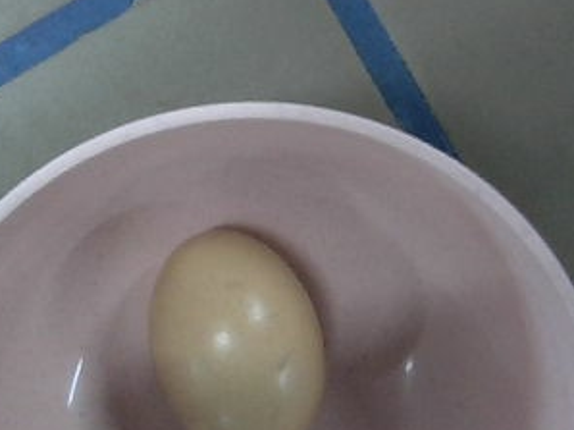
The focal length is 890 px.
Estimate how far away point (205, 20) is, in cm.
23.5
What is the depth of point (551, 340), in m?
0.192
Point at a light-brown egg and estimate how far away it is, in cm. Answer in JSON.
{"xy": [237, 342], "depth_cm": 21.1}
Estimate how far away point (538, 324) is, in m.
0.193
